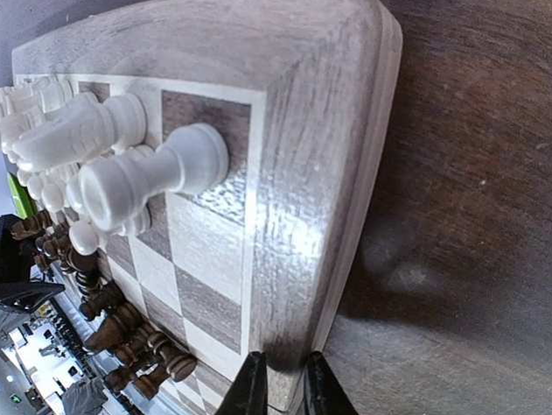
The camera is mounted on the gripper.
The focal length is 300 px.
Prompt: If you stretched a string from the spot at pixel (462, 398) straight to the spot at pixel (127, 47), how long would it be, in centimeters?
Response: 17.5 centimeters

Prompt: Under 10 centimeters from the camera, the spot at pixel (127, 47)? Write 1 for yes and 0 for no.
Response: 1

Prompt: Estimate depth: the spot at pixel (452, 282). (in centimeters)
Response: 7.4 centimeters

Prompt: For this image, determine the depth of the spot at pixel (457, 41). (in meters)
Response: 0.051 meters

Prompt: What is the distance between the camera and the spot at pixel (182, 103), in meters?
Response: 0.069 meters

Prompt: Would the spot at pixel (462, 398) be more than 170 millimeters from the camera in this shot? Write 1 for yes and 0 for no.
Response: 0

